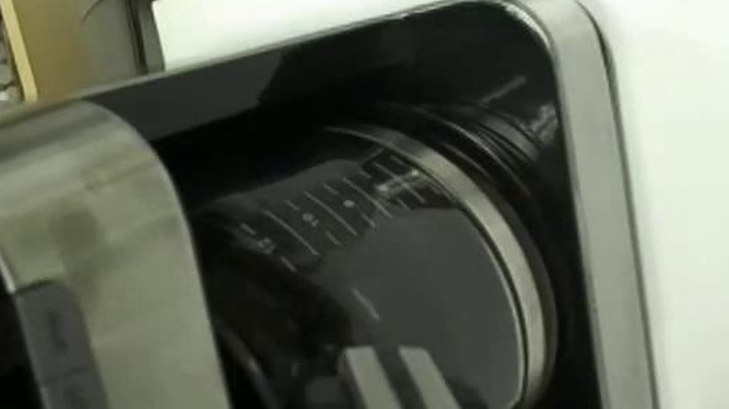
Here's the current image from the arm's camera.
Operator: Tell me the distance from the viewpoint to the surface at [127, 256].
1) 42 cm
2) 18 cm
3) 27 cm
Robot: 2
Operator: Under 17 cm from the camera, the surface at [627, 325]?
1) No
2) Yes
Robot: 1
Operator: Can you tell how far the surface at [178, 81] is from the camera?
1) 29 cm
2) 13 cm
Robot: 1
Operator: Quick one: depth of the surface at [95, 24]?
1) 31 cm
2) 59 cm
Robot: 2
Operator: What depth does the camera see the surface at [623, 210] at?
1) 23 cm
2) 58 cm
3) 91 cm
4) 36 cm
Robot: 4
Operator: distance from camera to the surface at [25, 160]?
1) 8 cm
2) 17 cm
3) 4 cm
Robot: 2
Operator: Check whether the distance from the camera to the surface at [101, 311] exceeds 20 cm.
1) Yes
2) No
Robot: 2
